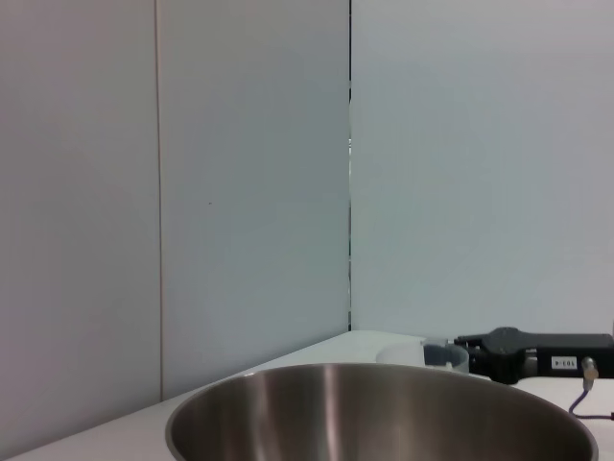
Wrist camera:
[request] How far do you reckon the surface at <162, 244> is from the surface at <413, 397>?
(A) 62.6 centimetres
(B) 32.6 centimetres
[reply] B
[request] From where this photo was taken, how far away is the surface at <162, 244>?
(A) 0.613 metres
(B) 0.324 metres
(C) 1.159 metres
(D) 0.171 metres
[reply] A
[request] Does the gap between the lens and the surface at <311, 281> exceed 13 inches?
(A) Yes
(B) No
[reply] A
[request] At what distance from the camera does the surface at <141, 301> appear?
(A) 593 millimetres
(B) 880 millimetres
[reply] A
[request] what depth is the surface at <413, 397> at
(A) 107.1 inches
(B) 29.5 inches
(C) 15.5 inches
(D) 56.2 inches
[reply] C
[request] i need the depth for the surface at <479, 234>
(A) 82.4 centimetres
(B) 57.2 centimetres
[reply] A
